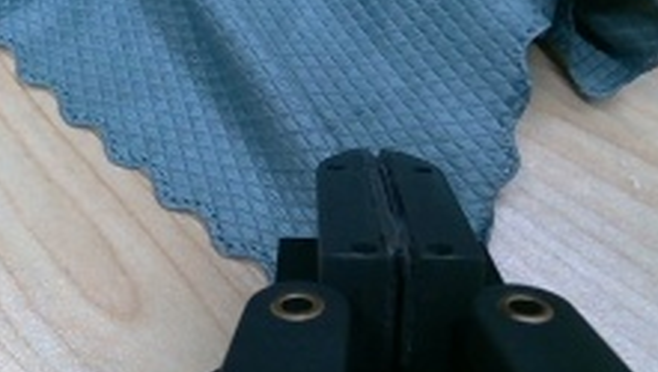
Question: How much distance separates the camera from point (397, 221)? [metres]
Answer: About 0.085m.

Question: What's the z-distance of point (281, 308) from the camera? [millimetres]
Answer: It's about 70mm away.

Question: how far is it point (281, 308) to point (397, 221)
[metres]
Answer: About 0.022m apart.

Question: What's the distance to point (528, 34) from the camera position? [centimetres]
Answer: Somewhere near 10.5cm.

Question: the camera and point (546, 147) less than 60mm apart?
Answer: no

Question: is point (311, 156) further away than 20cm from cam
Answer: no

